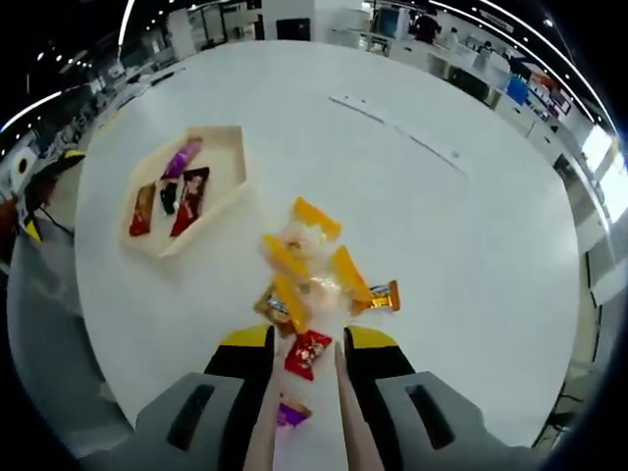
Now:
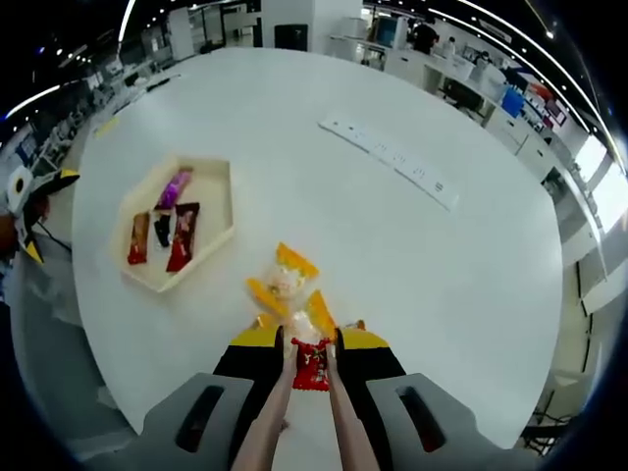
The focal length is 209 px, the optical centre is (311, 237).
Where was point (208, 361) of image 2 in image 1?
[213, 337]
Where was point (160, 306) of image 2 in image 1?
[162, 277]
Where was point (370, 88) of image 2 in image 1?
[377, 71]
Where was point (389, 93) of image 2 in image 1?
[396, 75]
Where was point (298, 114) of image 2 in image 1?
[308, 91]
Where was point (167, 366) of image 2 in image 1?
[166, 345]
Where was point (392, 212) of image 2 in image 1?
[412, 175]
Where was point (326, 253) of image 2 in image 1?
[348, 211]
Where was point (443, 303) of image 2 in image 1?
[473, 267]
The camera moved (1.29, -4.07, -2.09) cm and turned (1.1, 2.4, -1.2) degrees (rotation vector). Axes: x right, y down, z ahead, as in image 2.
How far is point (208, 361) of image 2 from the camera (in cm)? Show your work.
Match in image 1: (213, 337)
Lens distortion: too large to triangulate
Depth by eye ≈ 17.2 cm
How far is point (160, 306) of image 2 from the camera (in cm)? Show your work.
Match in image 1: (162, 277)
Lens distortion: too large to triangulate
Depth by eye ≈ 19.5 cm
